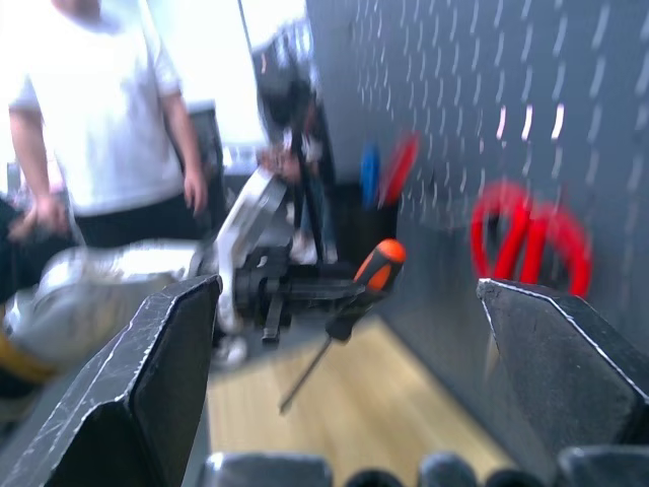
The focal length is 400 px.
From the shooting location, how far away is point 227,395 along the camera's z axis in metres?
0.538

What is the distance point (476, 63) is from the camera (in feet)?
0.949

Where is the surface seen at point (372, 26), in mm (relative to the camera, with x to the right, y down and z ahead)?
(56, -227, 417)

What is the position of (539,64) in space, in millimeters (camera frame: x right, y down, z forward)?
(134, -109, 240)

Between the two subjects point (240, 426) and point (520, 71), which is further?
point (240, 426)

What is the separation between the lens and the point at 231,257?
0.948ft

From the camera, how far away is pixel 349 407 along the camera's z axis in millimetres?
477

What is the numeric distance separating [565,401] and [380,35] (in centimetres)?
41.1

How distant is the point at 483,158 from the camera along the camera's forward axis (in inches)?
12.31

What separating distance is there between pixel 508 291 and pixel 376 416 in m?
0.407

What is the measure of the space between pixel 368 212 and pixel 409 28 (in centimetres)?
16.8

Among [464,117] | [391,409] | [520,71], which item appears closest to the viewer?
[520,71]

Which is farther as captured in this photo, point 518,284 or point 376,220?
point 376,220

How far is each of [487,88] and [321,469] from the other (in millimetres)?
298

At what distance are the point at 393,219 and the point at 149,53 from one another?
1090 mm

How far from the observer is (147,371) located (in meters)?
0.063

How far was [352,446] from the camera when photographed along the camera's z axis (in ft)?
1.384

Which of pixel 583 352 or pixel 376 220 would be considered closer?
pixel 583 352

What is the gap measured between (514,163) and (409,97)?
0.146m

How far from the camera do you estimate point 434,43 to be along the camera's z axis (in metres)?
0.326

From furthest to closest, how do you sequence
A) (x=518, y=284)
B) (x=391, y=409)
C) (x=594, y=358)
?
(x=391, y=409) > (x=518, y=284) > (x=594, y=358)

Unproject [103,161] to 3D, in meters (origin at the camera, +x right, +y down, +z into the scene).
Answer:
(-0.607, -0.230, 1.119)

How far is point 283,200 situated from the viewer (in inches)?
11.91
